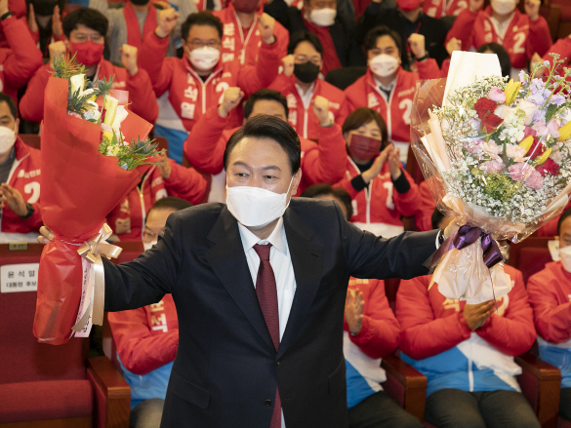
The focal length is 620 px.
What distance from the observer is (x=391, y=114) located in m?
4.53

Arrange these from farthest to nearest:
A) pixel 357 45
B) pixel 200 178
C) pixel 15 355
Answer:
pixel 357 45 > pixel 200 178 > pixel 15 355

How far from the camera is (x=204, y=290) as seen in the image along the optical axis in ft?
5.18

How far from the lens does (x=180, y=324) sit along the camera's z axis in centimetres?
166

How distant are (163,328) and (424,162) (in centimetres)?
150

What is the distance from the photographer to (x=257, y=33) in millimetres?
5048

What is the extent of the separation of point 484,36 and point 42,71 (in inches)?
145

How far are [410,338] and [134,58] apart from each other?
7.88ft

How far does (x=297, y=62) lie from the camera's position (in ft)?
14.9

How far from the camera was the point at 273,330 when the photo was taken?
157cm

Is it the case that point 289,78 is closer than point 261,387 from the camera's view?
No

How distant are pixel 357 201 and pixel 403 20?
8.29 ft

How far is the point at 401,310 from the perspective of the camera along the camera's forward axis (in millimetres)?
3003

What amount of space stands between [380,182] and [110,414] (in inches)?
81.9

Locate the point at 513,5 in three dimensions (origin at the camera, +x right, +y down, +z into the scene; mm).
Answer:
(2015, -1843, 5450)

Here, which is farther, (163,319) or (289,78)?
(289,78)

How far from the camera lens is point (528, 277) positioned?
3.32 metres

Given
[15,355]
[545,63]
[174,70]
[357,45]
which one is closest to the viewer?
[545,63]

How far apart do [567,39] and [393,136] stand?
1.97 meters

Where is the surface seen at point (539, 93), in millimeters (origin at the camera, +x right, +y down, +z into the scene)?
(624, -298, 1517)

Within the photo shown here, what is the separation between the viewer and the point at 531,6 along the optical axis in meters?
5.49

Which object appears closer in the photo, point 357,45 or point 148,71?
point 148,71

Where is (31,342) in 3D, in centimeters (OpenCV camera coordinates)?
(-106, 54, 263)
